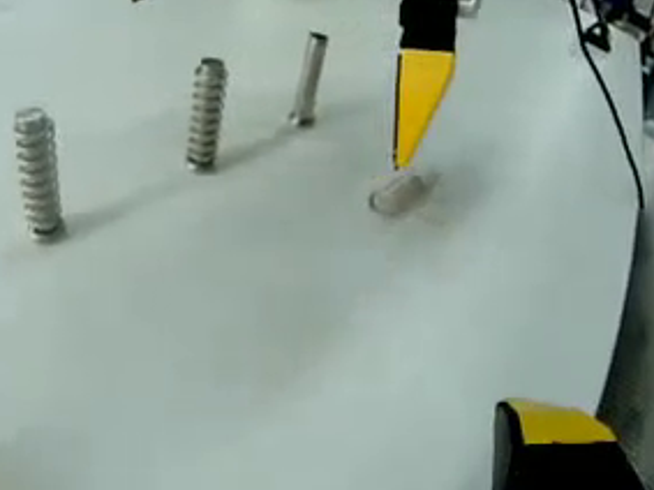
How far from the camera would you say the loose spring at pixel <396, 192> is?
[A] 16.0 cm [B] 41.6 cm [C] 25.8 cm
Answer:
C
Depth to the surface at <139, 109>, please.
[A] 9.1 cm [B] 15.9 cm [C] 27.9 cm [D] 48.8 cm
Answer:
C
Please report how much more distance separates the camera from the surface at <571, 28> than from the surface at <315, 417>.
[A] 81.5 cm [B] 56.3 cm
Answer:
A
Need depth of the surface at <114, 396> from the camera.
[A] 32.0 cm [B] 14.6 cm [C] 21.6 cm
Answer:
B
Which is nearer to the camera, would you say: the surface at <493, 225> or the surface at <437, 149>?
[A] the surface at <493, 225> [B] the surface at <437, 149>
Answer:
A
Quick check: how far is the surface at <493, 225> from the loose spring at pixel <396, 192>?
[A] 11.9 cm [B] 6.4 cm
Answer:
B
